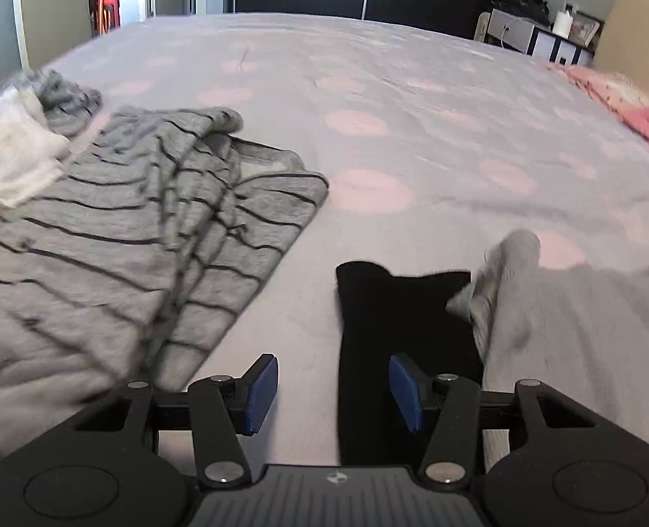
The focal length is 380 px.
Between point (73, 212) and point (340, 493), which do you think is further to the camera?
point (73, 212)

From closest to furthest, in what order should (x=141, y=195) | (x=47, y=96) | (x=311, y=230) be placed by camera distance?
(x=141, y=195) < (x=311, y=230) < (x=47, y=96)

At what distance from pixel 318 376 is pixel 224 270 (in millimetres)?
80

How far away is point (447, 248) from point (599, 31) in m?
1.802

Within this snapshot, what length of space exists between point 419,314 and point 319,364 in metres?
0.063

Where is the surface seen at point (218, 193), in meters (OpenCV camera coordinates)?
(-0.065, -0.043, 0.223)

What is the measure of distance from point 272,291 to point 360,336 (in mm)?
59

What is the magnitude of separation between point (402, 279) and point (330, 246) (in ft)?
0.177

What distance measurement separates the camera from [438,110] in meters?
0.484

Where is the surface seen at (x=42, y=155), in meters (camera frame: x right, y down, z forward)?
(-0.274, -0.106, 0.278)

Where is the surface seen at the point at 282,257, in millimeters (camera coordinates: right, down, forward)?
(-26, -4, 238)

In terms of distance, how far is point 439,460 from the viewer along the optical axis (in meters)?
0.061

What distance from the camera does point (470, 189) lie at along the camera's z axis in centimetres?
33.2

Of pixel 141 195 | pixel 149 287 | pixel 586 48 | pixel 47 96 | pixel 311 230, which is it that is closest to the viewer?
pixel 149 287

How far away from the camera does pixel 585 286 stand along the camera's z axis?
25.0 cm

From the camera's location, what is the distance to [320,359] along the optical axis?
0.190 m

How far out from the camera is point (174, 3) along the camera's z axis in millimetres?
2645

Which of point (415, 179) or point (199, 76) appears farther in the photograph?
point (199, 76)

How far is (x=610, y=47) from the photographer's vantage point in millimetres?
1049

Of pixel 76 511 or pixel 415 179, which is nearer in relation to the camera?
pixel 76 511

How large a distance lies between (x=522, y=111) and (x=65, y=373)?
711 mm

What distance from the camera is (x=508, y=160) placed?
1.308ft

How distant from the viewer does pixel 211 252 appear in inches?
8.27
